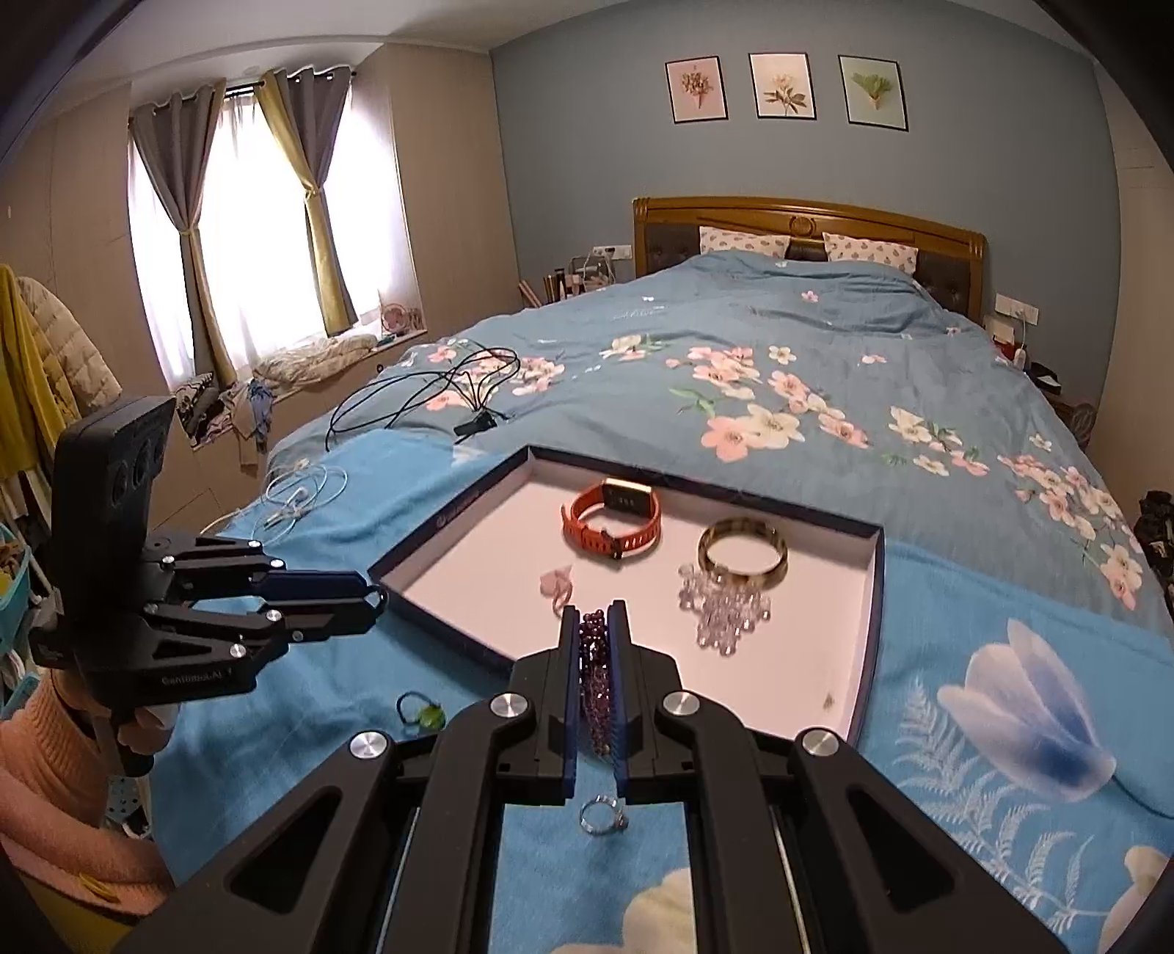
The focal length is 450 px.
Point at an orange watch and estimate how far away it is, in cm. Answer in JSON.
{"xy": [613, 494], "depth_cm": 34.3}
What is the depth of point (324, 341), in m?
2.019
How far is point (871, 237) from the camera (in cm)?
144.2
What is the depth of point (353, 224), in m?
1.941
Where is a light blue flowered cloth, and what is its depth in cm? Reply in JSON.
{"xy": [805, 382], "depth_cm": 74.3}
